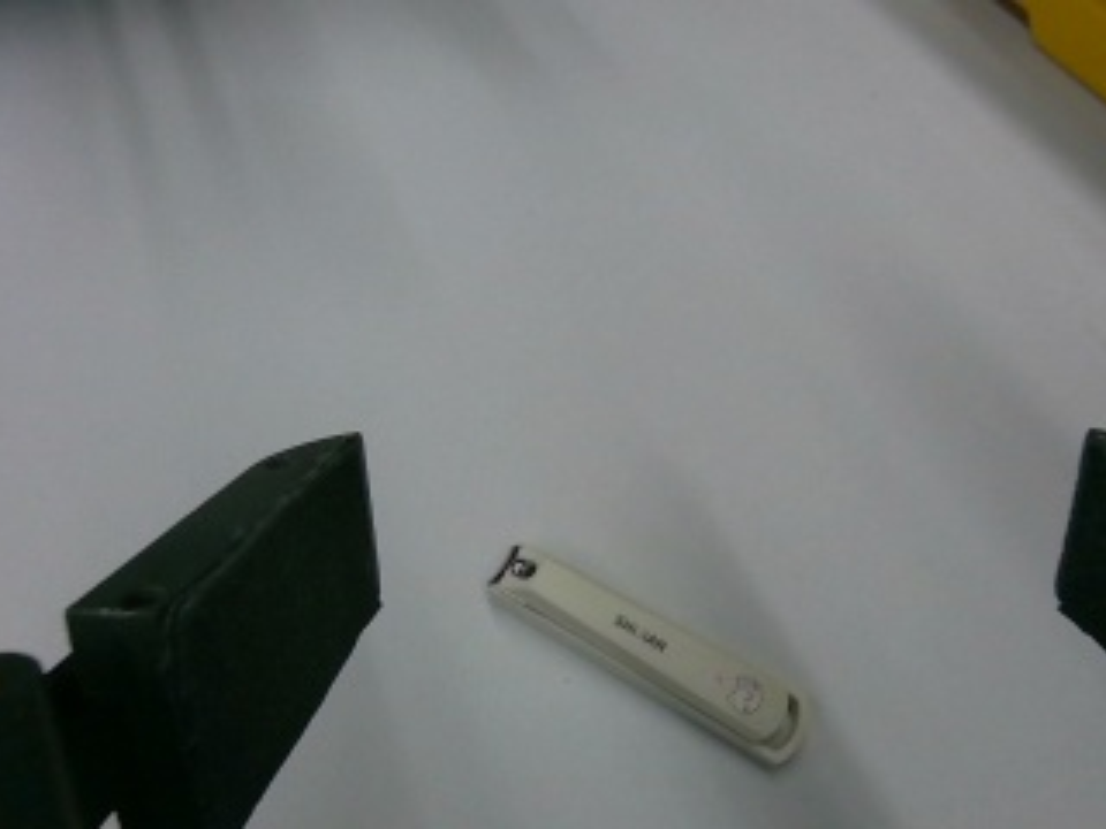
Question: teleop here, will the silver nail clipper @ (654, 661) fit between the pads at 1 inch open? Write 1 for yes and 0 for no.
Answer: 1

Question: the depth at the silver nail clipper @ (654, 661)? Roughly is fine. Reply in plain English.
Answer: That's 6 inches.

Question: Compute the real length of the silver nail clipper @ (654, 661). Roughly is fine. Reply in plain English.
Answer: Roughly 3 inches.

